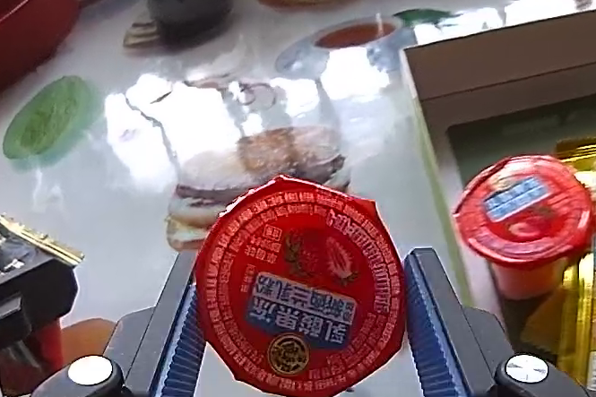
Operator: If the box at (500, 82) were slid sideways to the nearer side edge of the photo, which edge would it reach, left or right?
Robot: right
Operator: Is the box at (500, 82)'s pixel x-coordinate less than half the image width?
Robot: no
